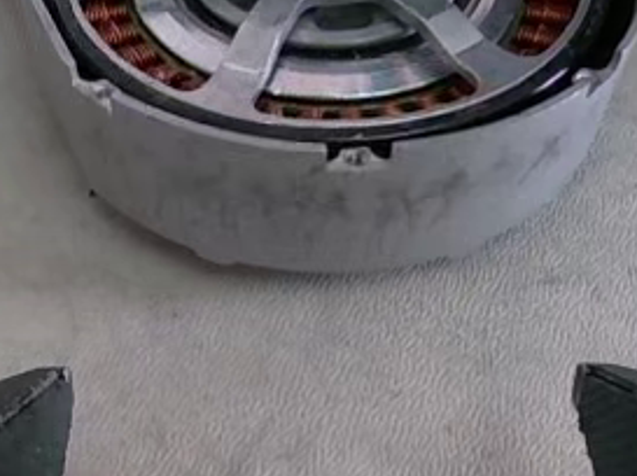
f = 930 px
What's the depth to the motor housing near x=327, y=197?
Options: 115 millimetres | 256 millimetres | 171 millimetres

115 millimetres

Can you see whether the surface at x=596, y=393 or the surface at x=558, y=152 is farther from the camera?
Options: the surface at x=596, y=393 | the surface at x=558, y=152

the surface at x=558, y=152

Checking: how far is the surface at x=346, y=183 from my camera right now?
Options: 113 millimetres | 468 millimetres | 230 millimetres

113 millimetres

Measure the surface at x=596, y=393 to the motor housing near x=327, y=197, straight line.
Options: 39 millimetres | 23 millimetres

39 millimetres

The surface at x=311, y=136 is how far from the camera?
Options: 26 millimetres | 69 millimetres | 42 millimetres | 114 millimetres

114 millimetres

Camera distance of the surface at x=309, y=255?
Options: 243 millimetres | 122 millimetres

122 millimetres

Give me the depth of the surface at x=75, y=122.
Options: 259 millimetres | 125 millimetres

125 millimetres

